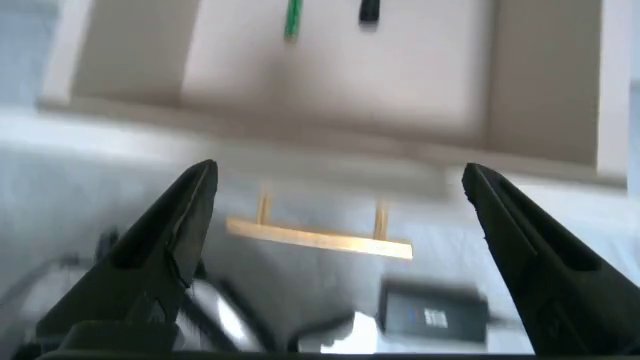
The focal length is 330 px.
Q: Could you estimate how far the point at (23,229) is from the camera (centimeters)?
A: 74.3 centimeters
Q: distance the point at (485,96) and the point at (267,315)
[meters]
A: 0.615 meters
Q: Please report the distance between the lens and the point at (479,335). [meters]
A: 0.693 meters
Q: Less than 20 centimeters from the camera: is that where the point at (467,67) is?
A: no
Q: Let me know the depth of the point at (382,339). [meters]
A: 0.709 meters
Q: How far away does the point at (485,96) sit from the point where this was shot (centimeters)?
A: 34.6 centimeters
